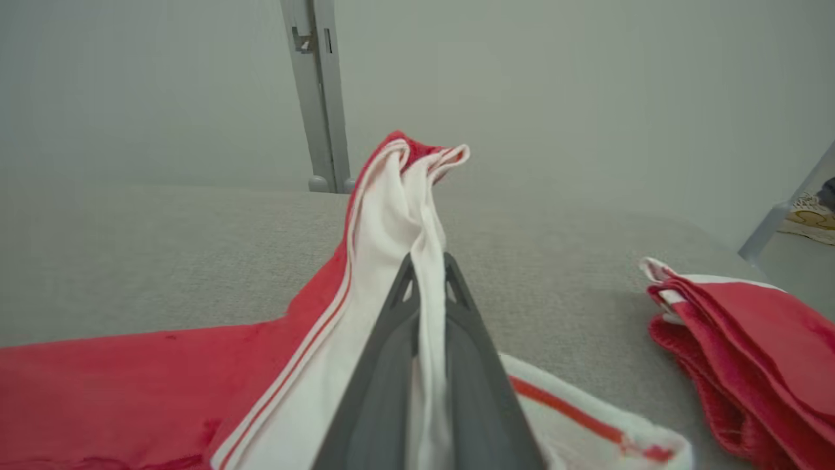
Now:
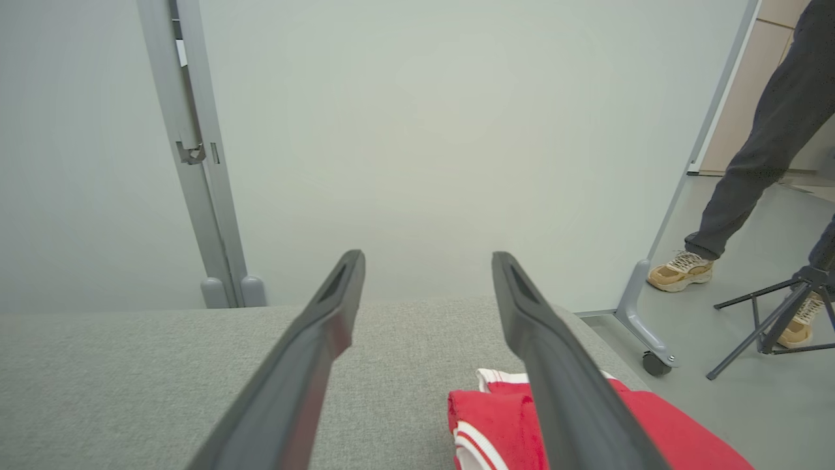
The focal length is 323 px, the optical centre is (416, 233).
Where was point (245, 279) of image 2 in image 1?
[348, 181]
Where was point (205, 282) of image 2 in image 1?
[312, 179]
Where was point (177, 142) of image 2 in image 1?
[293, 28]
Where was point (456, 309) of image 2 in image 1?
[586, 214]
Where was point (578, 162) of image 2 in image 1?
[738, 69]
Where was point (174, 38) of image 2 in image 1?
out of view
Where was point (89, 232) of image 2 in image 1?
[210, 121]
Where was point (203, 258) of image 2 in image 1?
[310, 155]
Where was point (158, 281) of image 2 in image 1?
[269, 174]
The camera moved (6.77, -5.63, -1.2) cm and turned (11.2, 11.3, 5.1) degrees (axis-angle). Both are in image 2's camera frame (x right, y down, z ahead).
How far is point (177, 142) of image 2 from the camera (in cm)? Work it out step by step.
In image 1: (293, 28)
Lens distortion: small
With the camera's turn undone = (293, 28) rotated by (-11.2, -11.3, -5.1) degrees = (214, 106)
Disparity in x = 214 - 177 = 37 px
Pixels from centre = 214 - 416 = -202 px
Depth = (focal length · move right - pixels from centre · move ahead) / disparity = (323 · 6.77 - (-202) · (-1.2)) / 37 = (2186.71 - 242.4) / 37 = 1944.31 / 37 = 52.5 cm
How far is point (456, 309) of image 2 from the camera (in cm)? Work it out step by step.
In image 1: (586, 214)
Lens distortion: small
With the camera's turn undone = (586, 214) rotated by (-11.2, -11.3, -5.1) degrees = (512, 265)
Disparity in x = 512 - 456 = 56 px
Pixels from centre = 512 - 416 = 96 px
Depth = (focal length · move right - pixels from centre · move ahead) / disparity = (323 · 6.77 - 96 · (-1.2)) / 56 = (2186.71 - (-115.2)) / 56 = 2301.91 / 56 = 41.1 cm
